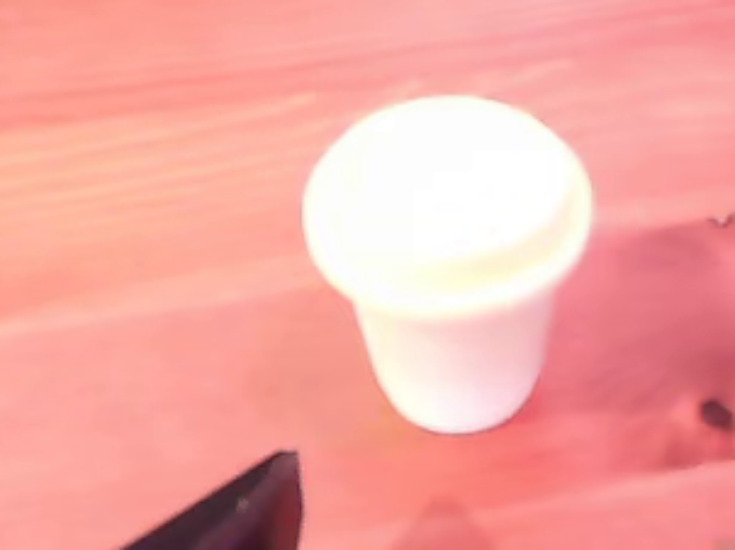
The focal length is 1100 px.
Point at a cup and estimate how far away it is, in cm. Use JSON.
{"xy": [446, 208], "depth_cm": 13.7}
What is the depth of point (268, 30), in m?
0.230
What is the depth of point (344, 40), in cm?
22.8
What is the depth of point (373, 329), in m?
0.145
